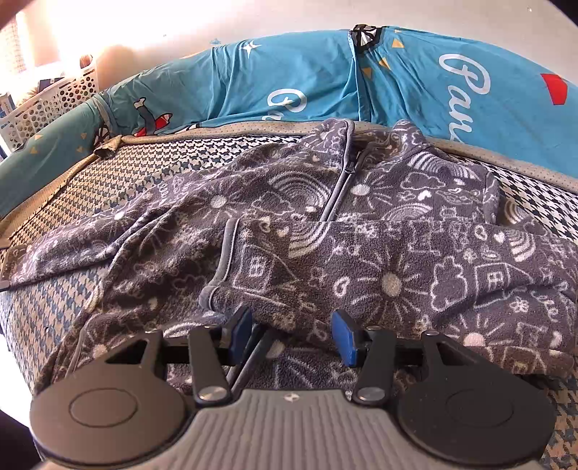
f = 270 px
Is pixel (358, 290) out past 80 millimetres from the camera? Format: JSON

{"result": true}

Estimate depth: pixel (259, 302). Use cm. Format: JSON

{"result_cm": 17}

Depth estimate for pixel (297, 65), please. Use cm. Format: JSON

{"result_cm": 37}

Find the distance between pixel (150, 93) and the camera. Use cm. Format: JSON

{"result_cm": 51}

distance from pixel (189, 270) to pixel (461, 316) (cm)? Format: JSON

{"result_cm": 22}

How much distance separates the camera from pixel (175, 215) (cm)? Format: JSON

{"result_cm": 25}

